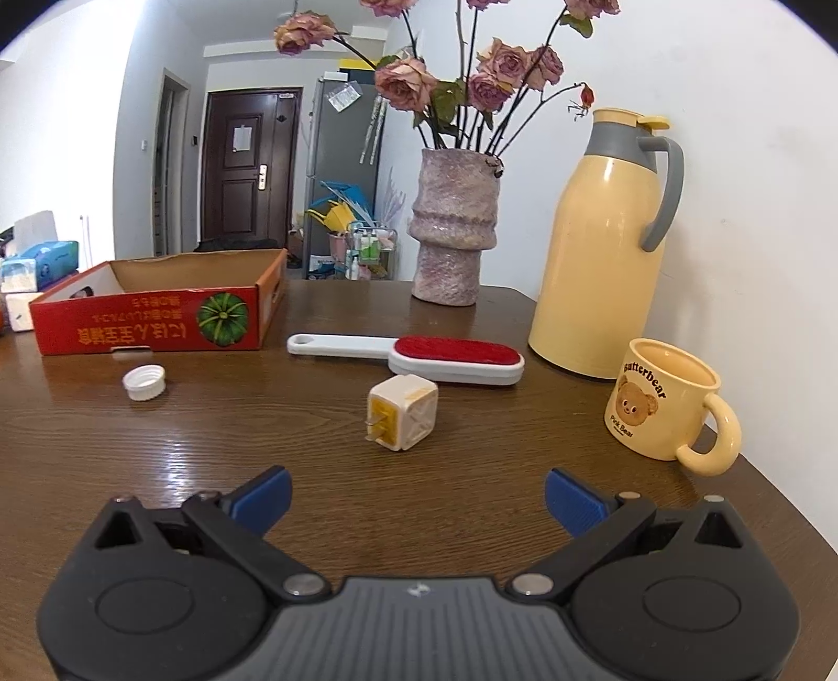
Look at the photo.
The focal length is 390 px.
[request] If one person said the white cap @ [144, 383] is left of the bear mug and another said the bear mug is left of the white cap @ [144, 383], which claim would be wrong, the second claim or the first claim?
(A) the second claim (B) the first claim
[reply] (A)
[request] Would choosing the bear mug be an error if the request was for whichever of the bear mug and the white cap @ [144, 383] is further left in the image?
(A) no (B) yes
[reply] (B)
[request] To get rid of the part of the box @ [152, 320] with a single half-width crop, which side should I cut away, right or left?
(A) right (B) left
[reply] (B)
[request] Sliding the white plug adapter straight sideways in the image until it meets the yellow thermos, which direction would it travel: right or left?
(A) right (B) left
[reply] (A)
